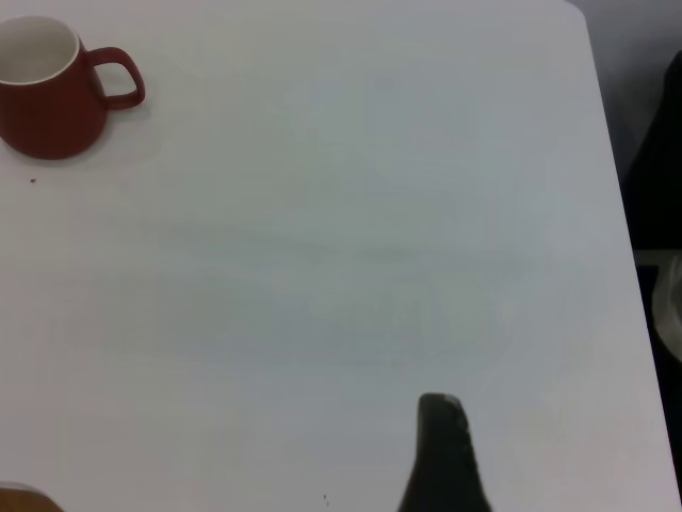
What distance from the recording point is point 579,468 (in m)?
0.456

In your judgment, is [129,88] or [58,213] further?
[129,88]

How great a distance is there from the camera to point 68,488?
1.410 ft

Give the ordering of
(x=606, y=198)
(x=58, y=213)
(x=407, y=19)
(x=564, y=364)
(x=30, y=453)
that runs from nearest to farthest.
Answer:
(x=30, y=453), (x=564, y=364), (x=58, y=213), (x=606, y=198), (x=407, y=19)

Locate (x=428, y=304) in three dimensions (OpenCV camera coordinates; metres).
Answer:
(0.074, 0.034, 0.513)

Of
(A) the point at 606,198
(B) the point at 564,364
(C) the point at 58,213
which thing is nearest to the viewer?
(B) the point at 564,364

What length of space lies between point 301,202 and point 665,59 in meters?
0.596

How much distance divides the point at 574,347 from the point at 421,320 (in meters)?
0.119

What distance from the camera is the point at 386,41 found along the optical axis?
0.661 meters

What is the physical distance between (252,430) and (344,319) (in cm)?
10.9

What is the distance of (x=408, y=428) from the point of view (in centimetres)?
46.3

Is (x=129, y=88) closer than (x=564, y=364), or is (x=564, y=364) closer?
(x=564, y=364)

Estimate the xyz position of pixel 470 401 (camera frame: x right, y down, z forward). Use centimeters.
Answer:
(9.9, 10.2, 47.5)

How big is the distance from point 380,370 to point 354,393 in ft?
0.088

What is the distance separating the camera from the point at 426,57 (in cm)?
65.3

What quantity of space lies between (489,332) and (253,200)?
22.4 centimetres

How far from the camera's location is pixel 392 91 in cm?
62.6

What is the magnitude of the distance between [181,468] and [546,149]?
41.6 centimetres

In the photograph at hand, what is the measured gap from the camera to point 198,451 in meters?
0.446

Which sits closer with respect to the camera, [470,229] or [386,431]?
[386,431]

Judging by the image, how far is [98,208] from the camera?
0.539 metres

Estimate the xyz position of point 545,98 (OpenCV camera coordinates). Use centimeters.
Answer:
(20.4, -15.8, 63.4)

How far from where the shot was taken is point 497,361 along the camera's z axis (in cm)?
49.2
